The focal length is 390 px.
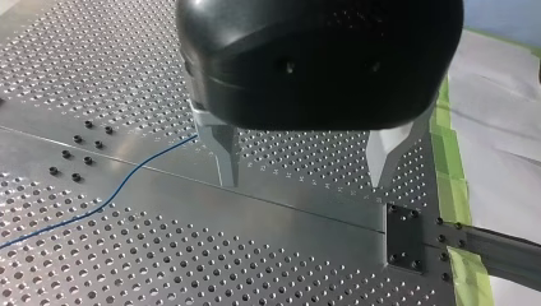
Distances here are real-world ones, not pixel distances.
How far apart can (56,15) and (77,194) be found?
1.334ft

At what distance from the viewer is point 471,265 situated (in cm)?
52.8

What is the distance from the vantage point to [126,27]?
2.378 feet

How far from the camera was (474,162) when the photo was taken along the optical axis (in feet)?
2.213

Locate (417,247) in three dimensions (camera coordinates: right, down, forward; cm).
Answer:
(19.6, 11.4, 53.3)

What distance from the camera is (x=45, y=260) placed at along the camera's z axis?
430 millimetres

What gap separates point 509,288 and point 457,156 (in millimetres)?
240

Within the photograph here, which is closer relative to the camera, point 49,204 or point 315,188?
point 49,204

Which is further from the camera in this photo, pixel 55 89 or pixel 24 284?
pixel 55 89

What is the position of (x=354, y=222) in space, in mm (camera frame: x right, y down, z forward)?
(111, 80, 542)

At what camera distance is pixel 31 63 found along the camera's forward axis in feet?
2.028

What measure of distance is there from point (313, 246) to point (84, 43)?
520 millimetres

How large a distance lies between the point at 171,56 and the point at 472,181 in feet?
1.837

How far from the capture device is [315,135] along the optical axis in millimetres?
638

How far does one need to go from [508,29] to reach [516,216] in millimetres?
713

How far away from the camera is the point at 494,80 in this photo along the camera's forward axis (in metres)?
0.872

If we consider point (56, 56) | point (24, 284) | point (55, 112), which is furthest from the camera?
point (56, 56)

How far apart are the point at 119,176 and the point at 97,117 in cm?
11.5

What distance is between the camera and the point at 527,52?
992mm

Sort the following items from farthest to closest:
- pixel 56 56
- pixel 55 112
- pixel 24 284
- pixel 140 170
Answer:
pixel 56 56 → pixel 55 112 → pixel 140 170 → pixel 24 284

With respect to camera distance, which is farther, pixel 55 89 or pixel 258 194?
pixel 55 89

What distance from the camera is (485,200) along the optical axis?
62.1 cm

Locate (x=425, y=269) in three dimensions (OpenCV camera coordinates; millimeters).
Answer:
(199, 139, 516)
